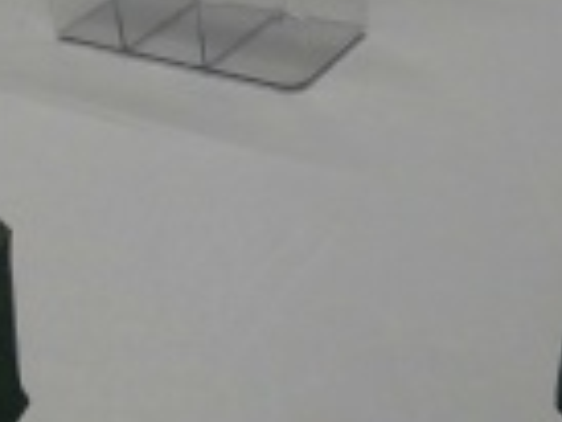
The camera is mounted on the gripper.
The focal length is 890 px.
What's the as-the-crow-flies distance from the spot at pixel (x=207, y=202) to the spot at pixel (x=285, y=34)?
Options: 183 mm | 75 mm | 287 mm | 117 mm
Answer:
75 mm
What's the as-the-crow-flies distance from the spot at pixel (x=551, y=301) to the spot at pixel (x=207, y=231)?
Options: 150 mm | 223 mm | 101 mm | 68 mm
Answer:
101 mm
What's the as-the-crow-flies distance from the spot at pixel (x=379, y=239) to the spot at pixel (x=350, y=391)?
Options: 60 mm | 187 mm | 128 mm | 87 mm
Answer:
60 mm
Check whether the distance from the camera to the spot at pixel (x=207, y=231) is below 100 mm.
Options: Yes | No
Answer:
No
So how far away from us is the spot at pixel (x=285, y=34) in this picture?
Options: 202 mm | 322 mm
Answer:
322 mm
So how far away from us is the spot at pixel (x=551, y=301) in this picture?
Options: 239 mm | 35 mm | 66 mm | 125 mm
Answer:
239 mm
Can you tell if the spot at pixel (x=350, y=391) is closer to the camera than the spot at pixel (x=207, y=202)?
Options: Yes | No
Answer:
Yes
